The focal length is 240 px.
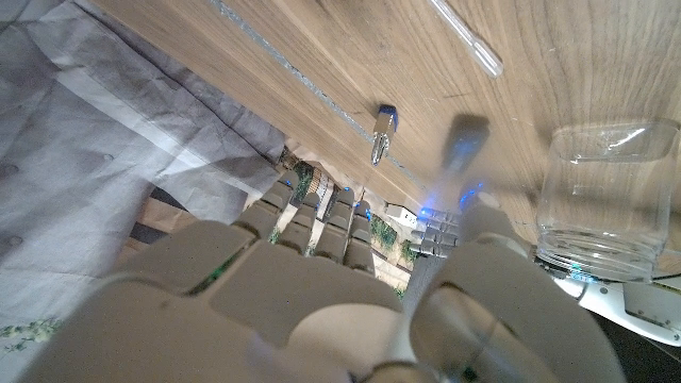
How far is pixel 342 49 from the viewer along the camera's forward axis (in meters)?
0.270

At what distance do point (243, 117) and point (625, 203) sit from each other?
70.8cm

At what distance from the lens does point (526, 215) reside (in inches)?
21.46

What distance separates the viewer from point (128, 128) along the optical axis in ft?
1.377

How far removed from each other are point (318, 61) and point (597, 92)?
28.3cm

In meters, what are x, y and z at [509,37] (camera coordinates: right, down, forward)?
(0.133, -0.121, 0.191)

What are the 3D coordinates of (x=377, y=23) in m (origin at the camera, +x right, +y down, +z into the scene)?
(0.030, -0.153, 0.223)

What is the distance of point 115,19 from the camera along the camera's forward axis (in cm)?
39.6

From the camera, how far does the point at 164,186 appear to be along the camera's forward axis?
488mm

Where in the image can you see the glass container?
(601, 202)

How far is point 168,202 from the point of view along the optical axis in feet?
1.608

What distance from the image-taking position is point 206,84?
19.51 inches

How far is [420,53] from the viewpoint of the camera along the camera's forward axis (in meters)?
0.236

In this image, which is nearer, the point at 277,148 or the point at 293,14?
the point at 293,14

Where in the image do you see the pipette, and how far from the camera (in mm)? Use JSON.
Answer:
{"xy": [466, 38], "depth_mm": 204}

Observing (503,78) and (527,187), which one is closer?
(503,78)

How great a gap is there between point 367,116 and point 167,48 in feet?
1.226

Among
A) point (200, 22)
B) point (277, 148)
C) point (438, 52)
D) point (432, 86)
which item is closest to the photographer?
point (438, 52)

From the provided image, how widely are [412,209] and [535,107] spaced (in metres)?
0.674
